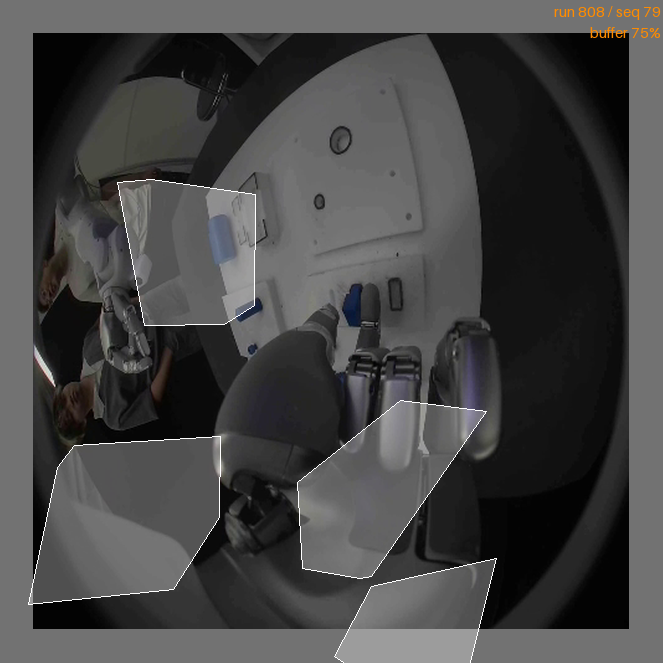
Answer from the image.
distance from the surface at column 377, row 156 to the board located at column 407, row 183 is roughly 1.2in
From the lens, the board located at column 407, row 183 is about 4.1in away.
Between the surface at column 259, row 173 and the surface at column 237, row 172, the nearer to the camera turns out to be the surface at column 259, row 173.
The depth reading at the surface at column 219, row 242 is 8.1in.
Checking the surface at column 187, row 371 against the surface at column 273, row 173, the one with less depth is the surface at column 273, row 173.
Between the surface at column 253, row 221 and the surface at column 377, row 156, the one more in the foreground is the surface at column 377, row 156.
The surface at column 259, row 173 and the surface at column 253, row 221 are 1.8in apart.
